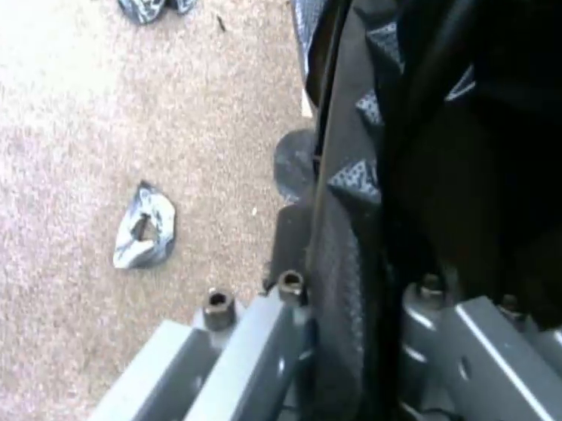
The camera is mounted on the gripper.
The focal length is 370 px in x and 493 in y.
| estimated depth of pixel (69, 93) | 14.9 in |
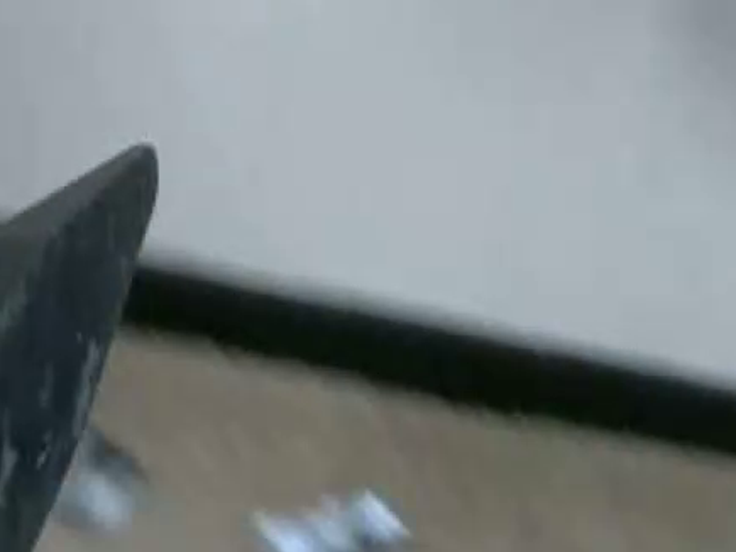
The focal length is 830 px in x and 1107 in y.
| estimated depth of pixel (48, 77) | 21.8 in |
